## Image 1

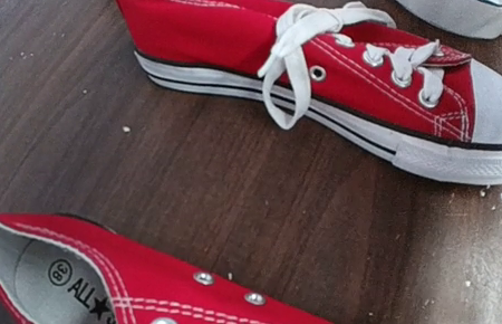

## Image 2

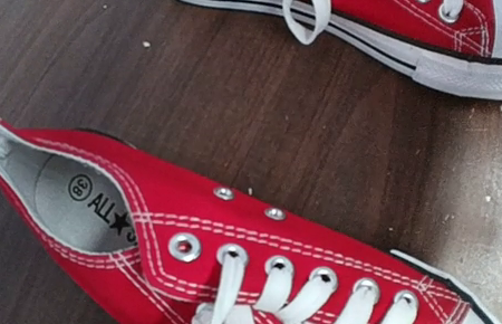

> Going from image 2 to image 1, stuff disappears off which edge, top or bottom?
bottom
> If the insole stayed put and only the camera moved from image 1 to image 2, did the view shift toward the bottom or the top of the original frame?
the bottom
